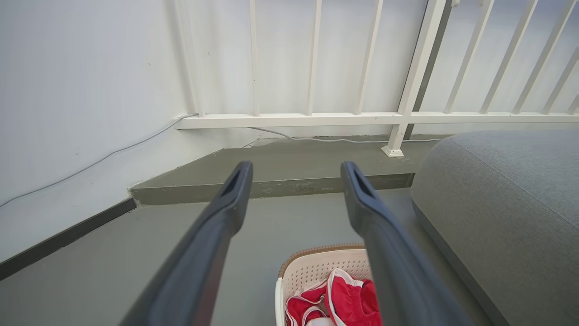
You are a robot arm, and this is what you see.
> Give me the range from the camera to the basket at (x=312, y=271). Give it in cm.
About 47.8 centimetres from the camera.
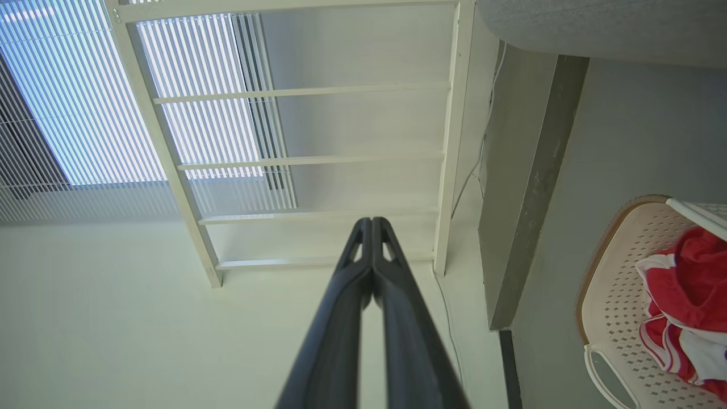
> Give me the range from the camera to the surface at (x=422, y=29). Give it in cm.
About 87.7 centimetres from the camera.
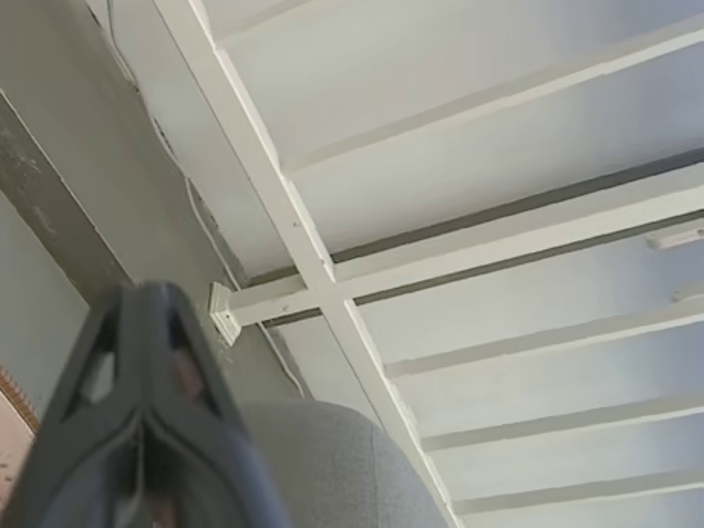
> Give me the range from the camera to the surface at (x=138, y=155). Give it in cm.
About 100.2 centimetres from the camera.
